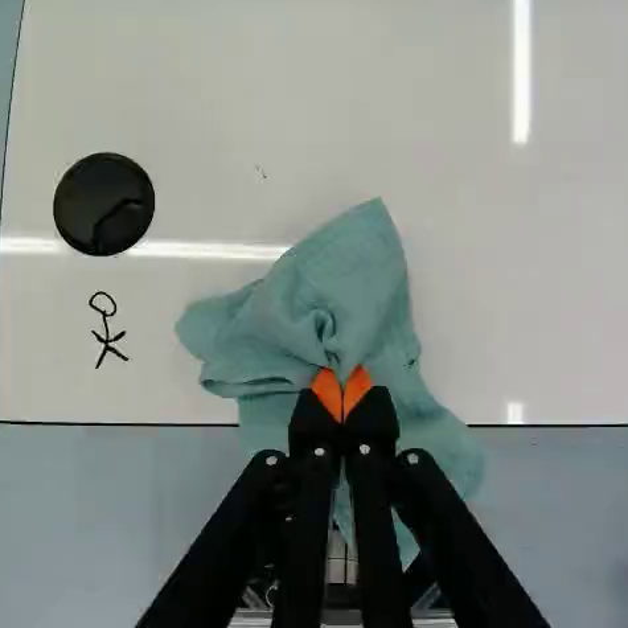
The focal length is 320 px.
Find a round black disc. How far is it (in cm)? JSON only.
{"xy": [102, 206], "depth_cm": 27.1}
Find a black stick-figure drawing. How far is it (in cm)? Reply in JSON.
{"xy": [107, 329], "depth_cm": 27.0}
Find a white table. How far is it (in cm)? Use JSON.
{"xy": [434, 126], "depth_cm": 27.0}
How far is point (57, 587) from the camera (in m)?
1.007
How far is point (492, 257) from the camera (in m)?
0.266
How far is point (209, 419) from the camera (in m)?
0.266
